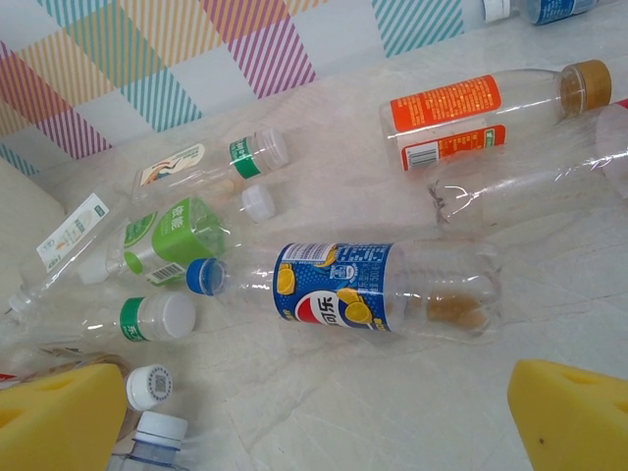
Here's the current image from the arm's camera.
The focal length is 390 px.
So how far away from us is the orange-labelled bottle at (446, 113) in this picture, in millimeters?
about 281 millimeters
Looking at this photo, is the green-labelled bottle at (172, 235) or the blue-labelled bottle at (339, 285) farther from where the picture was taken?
the green-labelled bottle
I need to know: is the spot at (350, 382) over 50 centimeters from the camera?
nope
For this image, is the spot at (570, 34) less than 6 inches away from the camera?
nope
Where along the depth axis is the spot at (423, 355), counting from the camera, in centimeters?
about 25.1 centimeters
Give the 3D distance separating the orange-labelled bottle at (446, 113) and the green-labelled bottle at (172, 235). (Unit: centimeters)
about 24.4 centimeters
